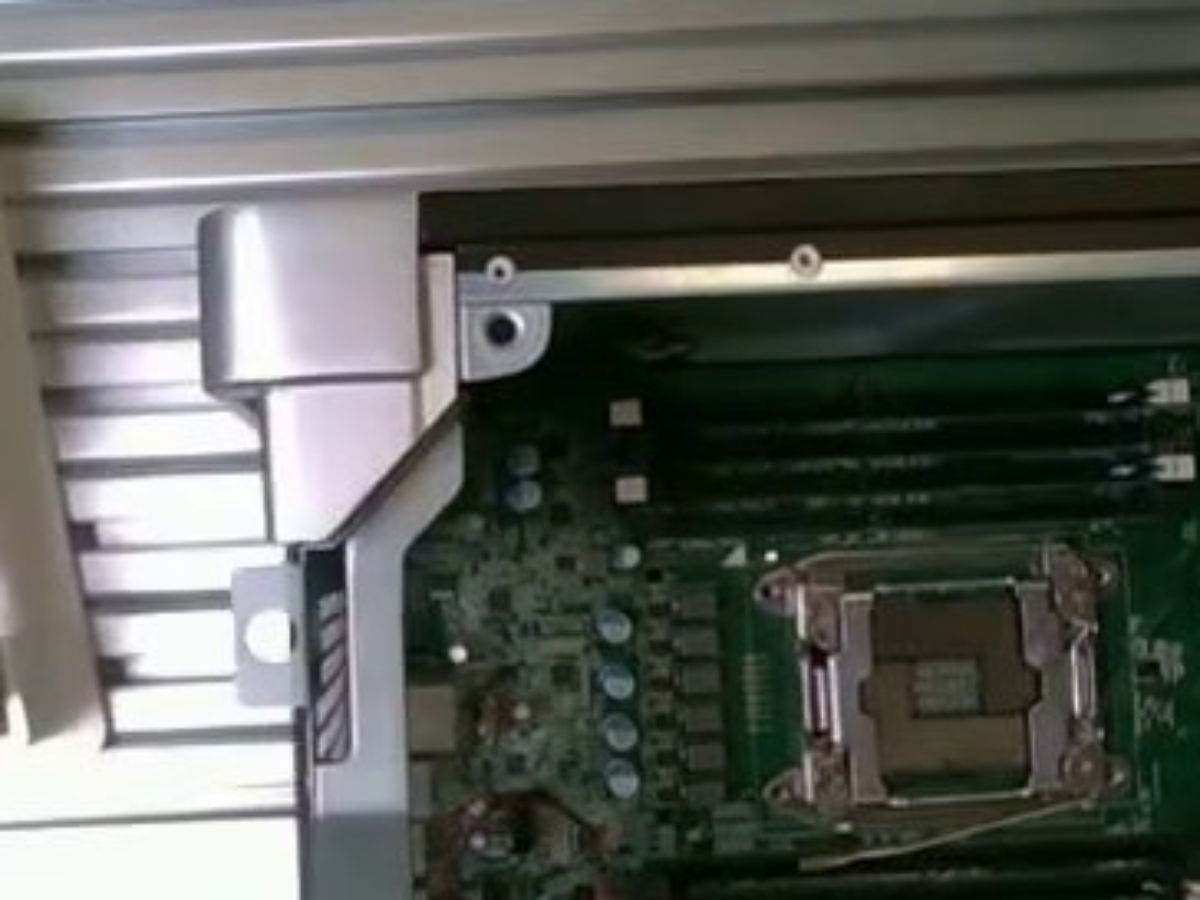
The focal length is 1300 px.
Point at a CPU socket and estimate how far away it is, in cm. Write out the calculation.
Pixel: (944, 657)
Edge pixels: (802, 685), (1095, 675)
Apparent size = sqrt((1095 - 802)**2 + (685 - 675)**2) = 293 px
Real size ~ 8.2 cm
Distance from the camera = focal length * real size / apparent size = 1300 * 8.2 / 293 = 36.4 cm
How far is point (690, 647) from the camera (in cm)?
35.6
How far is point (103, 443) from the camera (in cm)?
38.1
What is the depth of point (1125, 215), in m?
0.213
